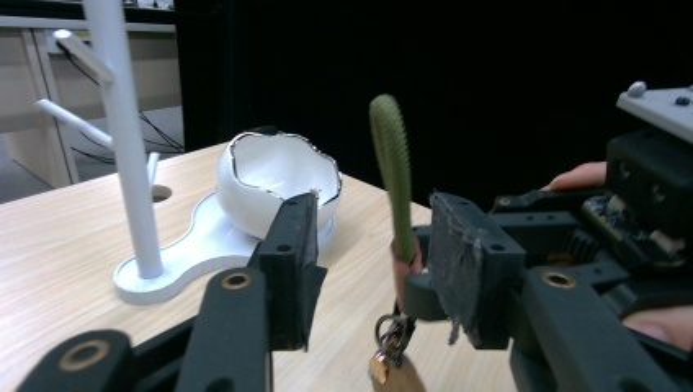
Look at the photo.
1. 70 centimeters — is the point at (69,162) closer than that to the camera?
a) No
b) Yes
a
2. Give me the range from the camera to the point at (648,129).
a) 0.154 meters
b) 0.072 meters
a
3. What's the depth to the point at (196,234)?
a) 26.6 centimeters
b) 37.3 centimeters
b
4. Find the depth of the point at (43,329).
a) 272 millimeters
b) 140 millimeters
a
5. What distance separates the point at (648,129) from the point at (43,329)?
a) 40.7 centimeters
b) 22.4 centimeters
a
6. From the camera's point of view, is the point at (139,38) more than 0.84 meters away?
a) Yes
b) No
a
